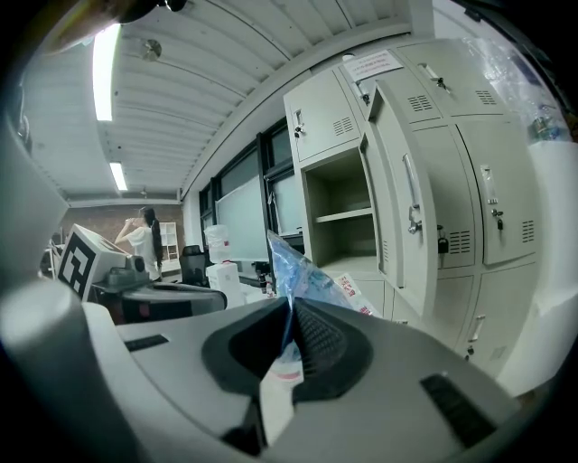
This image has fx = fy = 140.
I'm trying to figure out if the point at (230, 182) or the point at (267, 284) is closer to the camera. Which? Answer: the point at (267, 284)
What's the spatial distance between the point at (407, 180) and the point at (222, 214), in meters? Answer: 2.90 m
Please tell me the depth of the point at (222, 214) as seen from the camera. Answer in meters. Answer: 2.59 m
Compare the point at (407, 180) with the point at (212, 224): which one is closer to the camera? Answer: the point at (407, 180)
